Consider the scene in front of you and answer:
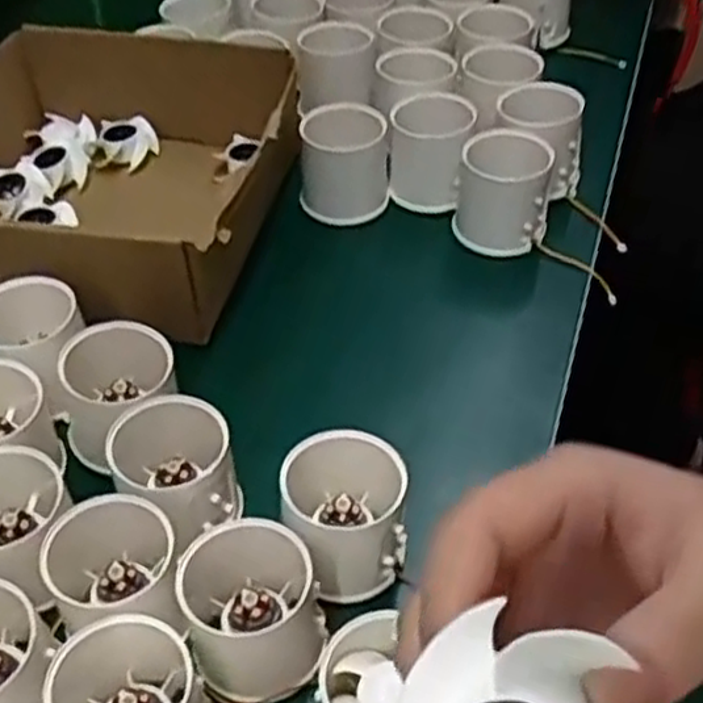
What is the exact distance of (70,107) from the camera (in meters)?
0.634

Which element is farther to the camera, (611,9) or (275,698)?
(611,9)

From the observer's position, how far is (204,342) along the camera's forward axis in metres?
0.497

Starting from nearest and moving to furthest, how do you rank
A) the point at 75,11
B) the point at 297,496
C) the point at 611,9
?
1. the point at 297,496
2. the point at 611,9
3. the point at 75,11

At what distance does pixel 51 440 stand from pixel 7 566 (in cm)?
8.8

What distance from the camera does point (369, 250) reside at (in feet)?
1.909

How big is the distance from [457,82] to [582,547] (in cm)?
44.1

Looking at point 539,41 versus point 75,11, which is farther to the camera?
point 75,11

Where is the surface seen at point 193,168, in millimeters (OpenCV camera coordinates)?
(-108, -124, 641)

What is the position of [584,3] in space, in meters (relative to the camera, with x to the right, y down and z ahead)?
(0.210, -0.313, 0.868)

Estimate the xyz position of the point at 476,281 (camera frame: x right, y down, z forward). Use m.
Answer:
(0.075, -0.041, 0.560)

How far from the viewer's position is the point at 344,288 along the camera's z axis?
59.2 centimetres

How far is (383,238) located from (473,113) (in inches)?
3.57

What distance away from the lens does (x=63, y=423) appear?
0.439 metres

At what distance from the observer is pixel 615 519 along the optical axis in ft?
0.689

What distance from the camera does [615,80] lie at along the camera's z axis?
2.282 feet

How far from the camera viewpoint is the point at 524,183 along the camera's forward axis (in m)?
0.518

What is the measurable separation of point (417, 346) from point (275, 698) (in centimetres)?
27.8

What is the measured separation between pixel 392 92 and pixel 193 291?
220 millimetres

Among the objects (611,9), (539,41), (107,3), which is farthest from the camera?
(107,3)

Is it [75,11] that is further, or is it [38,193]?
[75,11]

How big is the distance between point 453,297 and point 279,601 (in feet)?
0.857

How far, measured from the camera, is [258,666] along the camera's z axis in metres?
0.354
